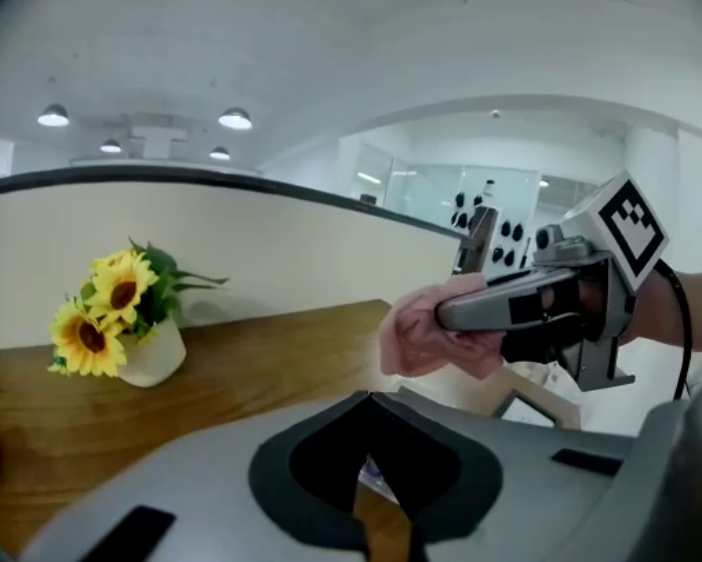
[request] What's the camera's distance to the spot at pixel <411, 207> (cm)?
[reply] 387.9 centimetres
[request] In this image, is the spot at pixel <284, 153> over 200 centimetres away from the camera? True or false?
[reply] true
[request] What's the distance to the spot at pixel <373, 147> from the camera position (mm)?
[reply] 3376 millimetres
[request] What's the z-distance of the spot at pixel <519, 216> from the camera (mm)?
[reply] 2514 millimetres
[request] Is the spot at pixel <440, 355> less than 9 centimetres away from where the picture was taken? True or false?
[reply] false
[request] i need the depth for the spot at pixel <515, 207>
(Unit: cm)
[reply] 254.5 centimetres
